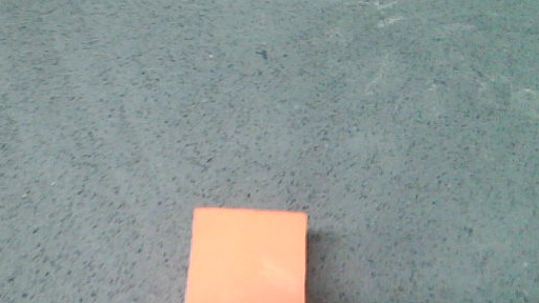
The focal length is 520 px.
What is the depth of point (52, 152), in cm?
36.9
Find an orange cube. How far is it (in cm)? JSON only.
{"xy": [246, 277], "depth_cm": 25.4}
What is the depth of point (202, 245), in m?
0.263
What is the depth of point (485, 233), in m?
0.333
